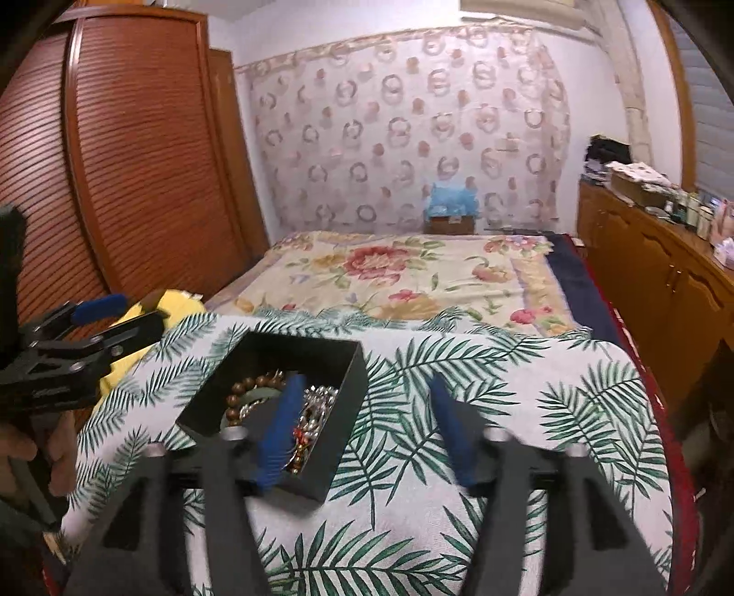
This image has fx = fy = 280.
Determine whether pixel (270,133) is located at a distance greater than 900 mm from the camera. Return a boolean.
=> True
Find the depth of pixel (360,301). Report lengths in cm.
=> 93.0 cm
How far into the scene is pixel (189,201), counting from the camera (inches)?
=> 36.8 in
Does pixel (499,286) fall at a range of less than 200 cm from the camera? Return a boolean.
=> True
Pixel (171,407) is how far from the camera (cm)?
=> 26.9 cm
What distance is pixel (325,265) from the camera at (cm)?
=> 120.1 cm
